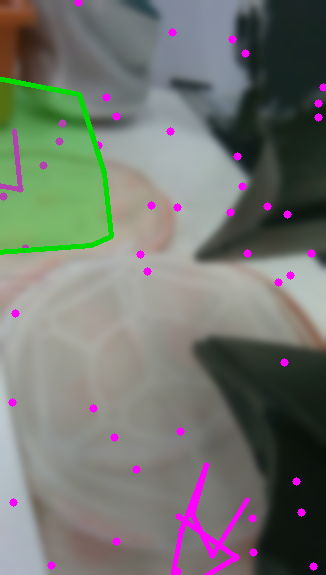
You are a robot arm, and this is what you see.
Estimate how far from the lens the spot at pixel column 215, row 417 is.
Approx. 15.3 centimetres.
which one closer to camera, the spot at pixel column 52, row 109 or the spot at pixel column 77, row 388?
The spot at pixel column 77, row 388.
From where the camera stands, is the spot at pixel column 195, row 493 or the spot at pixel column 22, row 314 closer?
The spot at pixel column 195, row 493.
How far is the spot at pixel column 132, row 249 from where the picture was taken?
Approx. 21.9 centimetres.
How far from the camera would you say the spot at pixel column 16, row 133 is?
Approx. 35.1 centimetres.
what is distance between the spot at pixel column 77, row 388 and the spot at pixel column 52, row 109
Approx. 36.5 centimetres.
